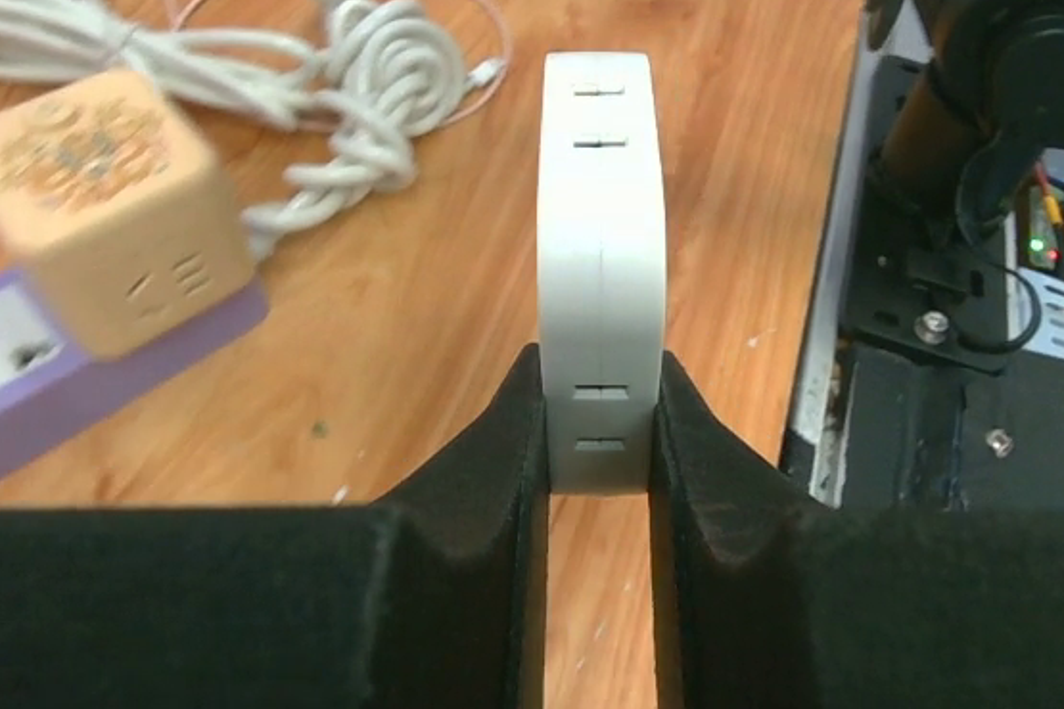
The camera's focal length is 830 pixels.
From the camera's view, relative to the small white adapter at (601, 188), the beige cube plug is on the left.
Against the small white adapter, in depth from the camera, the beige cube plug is farther.
